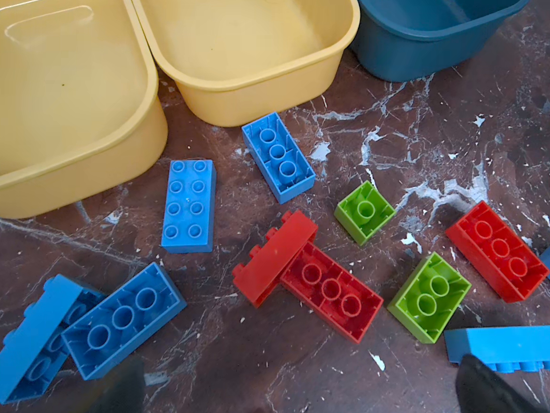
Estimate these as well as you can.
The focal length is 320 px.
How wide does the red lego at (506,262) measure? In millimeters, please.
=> 38 mm or so.
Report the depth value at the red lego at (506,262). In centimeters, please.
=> Somewhere near 23.0 cm.
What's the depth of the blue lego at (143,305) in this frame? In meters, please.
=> Roughly 0.205 m from the viewpoint.
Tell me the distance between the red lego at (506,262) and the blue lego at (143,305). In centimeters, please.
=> Just about 25.3 cm.
